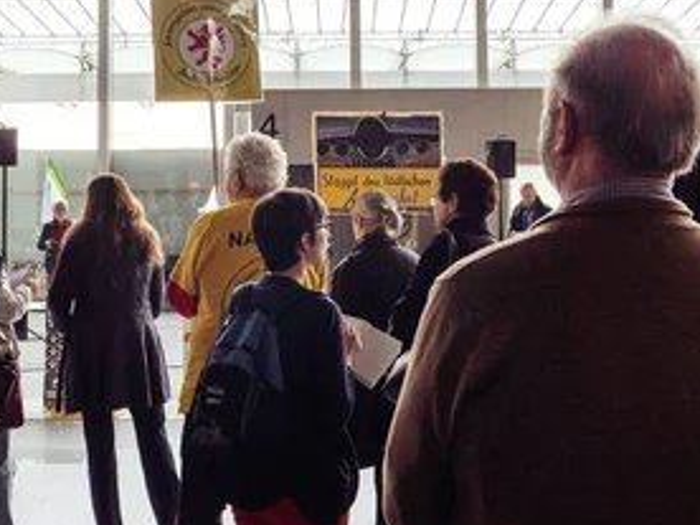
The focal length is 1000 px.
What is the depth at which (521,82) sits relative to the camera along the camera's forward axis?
12.7 metres

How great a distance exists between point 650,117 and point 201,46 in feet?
13.4

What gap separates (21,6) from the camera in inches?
493

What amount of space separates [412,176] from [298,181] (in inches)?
37.1

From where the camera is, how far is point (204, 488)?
9.48 ft

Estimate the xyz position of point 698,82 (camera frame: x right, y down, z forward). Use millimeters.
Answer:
(419, -216, 1226)

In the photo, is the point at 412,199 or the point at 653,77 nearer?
the point at 653,77

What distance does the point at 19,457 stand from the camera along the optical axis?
246 inches

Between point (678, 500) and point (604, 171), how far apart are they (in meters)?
0.38

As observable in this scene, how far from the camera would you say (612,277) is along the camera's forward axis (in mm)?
1112

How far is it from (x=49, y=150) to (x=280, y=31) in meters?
3.43

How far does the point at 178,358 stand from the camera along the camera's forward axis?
11.3 metres

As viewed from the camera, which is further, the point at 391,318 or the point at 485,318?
the point at 391,318

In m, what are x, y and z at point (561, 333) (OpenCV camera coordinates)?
(0.23, 0.08, 1.09)

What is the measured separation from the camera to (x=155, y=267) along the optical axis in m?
4.30

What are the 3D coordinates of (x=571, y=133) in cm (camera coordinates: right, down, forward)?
(27, -15, 121)

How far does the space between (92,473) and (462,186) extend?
6.53ft

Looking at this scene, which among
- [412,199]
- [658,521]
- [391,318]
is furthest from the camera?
[412,199]

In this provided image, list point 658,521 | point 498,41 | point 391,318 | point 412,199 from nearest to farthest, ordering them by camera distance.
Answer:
point 658,521 → point 391,318 → point 412,199 → point 498,41

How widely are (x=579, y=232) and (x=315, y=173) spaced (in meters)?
5.88

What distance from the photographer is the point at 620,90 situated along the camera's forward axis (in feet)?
3.88

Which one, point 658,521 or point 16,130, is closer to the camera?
point 658,521

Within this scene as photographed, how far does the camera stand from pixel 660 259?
113 cm
